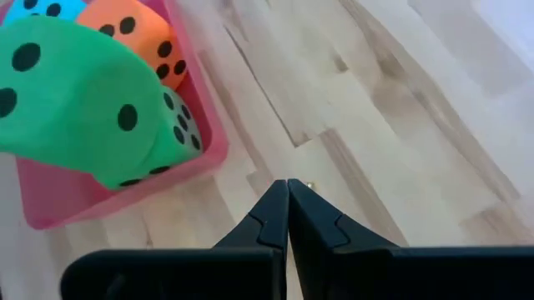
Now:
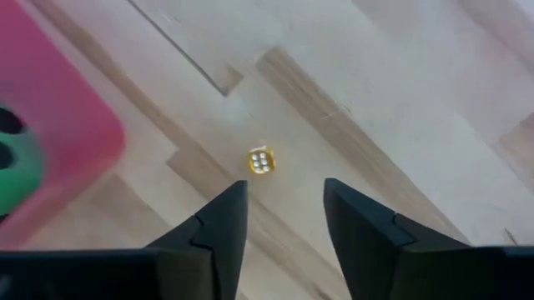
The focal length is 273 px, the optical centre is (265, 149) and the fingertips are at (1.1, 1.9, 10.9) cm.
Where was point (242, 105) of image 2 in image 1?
[304, 155]
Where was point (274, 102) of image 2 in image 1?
[323, 159]
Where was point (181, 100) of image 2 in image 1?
[268, 142]
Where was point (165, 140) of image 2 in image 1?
[250, 163]
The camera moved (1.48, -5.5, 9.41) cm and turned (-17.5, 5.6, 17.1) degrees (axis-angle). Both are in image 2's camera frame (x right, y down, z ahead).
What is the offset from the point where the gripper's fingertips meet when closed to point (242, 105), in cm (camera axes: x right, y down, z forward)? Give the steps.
Match in image 1: (304, 155)
Lens distortion: small
With the camera's turn undone = (304, 155) rotated by (17.5, -5.6, -17.1) degrees = (266, 63)
Shift in y = 63 - 105 = -42 px
Pixels from centre = 63 - 149 = -86 px
Depth = (focal length * move down - pixels from centre * move ahead) / shift = (273 * (-5.5) - (-86) * 9.41) / (-42) = (-1501.5 - (-809.26)) / (-42) = -692.24 / (-42) = 16.5 cm
Right of the camera = (x - centre x) * depth / focal length = (242 - 265) * 16.5 / 273 = -1.4 cm
Down from the camera = (y - centre y) * depth / focal length = (105 - 149) * 16.5 / 273 = -2.7 cm
From the fingertips = (right, down, depth) - fingertips = (-1.4, -2.7, 16.5) - (1.1, 1.9, 10.9) = (-2.5, -4.6, 5.6) cm
Between the fingers? no
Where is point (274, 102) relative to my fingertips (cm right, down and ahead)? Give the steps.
Match in image 1: (323, 159)
Lens distortion: small
With the camera's turn undone = (323, 159) rotated by (17.5, -5.6, -17.1) degrees = (285, 61)
Shift in y = 61 - 102 = -41 px
Pixels from centre = 61 - 149 = -88 px
Depth = (focal length * move down - pixels from centre * move ahead) / shift = (273 * (-5.5) - (-88) * 9.41) / (-41) = (-1501.5 - (-828.08)) / (-41) = -673.42 / (-41) = 16.4 cm
Right of the camera = (x - centre x) * depth / focal length = (274 - 265) * 16.4 / 273 = 0.5 cm
Down from the camera = (y - centre y) * depth / focal length = (102 - 149) * 16.4 / 273 = -2.8 cm
From the fingertips = (right, down, depth) - fingertips = (0.5, -2.8, 16.4) - (1.1, 1.9, 10.9) = (-0.6, -4.7, 5.5) cm
Between the fingers? no
